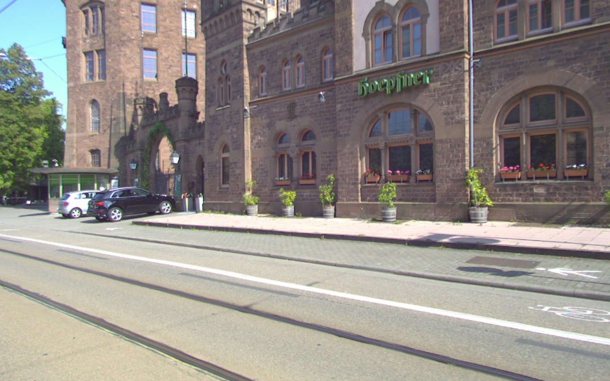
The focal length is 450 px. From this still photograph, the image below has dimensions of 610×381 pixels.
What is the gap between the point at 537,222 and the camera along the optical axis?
512 inches

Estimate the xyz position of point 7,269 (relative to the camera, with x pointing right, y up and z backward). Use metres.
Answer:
(-6.10, -1.58, -9.11)

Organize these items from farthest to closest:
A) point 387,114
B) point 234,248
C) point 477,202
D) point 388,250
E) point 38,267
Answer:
point 387,114, point 477,202, point 234,248, point 388,250, point 38,267

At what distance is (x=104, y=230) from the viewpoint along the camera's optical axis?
19.7 meters

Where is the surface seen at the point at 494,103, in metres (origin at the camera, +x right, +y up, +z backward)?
(5.79, 2.58, -13.79)

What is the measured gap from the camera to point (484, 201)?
14.0 m

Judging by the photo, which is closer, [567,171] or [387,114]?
[567,171]

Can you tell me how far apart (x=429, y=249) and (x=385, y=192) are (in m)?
4.87

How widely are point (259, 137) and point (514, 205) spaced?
1142cm

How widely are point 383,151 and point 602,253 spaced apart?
1084 centimetres

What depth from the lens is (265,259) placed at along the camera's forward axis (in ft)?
35.7

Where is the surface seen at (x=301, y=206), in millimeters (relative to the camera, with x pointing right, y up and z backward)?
(-136, -658, -18959)

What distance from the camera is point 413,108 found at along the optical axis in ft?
50.0

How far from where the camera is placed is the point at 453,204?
1425cm

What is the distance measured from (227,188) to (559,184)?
47.8 ft

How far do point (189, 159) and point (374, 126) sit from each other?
12.7 meters

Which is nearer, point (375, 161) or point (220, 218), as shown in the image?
point (375, 161)

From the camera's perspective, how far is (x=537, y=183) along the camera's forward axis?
13078 millimetres

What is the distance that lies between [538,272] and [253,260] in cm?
596

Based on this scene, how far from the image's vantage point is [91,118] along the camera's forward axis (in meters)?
34.7

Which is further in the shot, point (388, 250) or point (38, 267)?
point (388, 250)

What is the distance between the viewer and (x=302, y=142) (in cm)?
1953

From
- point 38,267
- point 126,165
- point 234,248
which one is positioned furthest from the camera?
point 126,165
